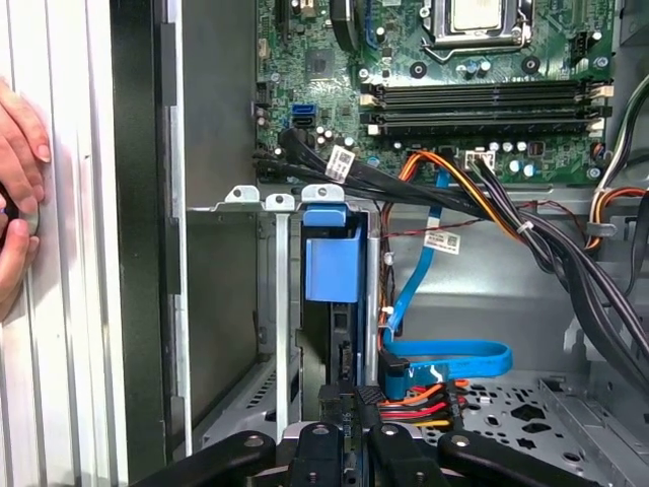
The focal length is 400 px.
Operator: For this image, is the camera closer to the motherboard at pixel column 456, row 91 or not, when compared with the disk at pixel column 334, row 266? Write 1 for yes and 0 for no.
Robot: 0
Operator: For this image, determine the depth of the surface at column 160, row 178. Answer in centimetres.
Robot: 16.1 centimetres
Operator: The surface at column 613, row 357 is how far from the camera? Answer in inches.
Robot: 7.2 inches
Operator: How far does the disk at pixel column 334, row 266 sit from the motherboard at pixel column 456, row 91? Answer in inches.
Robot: 7.2 inches
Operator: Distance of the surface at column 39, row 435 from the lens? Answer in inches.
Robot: 15.5 inches
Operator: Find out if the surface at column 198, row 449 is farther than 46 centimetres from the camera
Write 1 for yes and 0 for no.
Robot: 0
